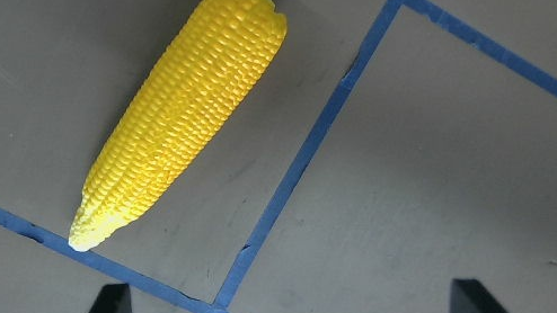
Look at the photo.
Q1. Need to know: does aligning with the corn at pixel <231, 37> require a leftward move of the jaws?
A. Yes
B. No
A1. A

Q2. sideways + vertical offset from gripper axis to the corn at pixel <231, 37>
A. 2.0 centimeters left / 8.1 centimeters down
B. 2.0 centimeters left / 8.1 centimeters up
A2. B

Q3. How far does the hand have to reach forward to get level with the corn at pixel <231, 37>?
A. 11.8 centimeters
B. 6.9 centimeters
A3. A

